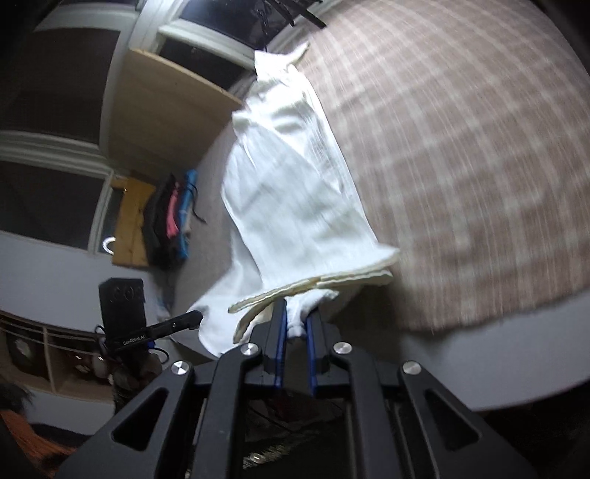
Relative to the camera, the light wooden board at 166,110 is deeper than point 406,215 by 345 millimeters.
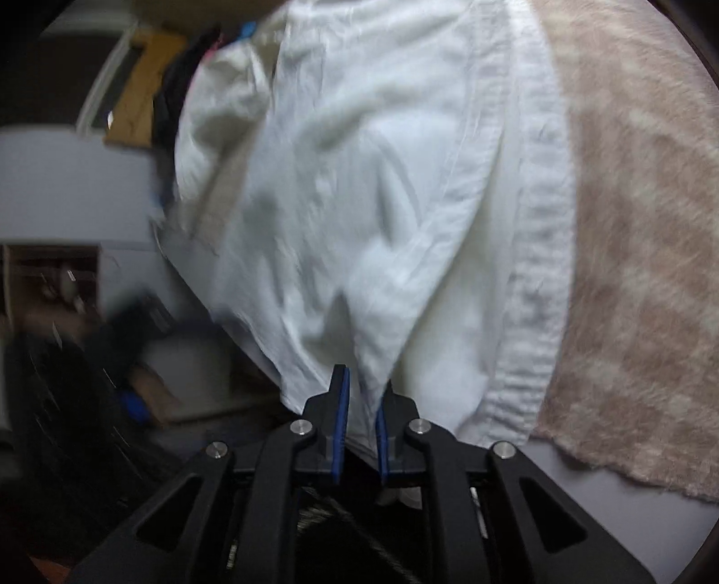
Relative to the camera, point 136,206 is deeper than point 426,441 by 525 millimeters.
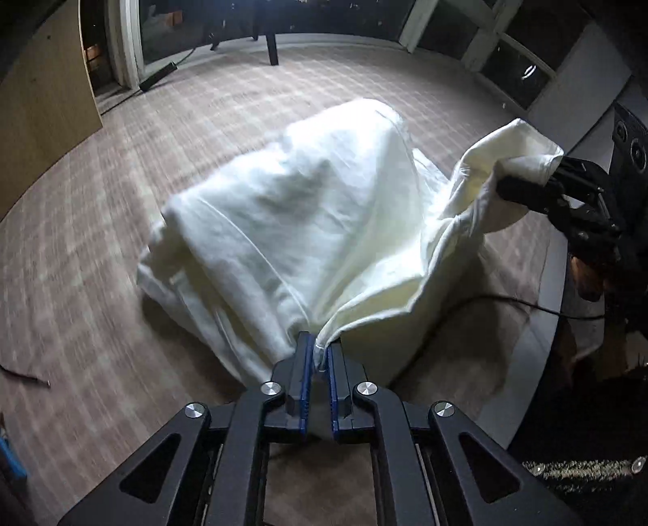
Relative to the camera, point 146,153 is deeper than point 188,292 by 75 millimeters.
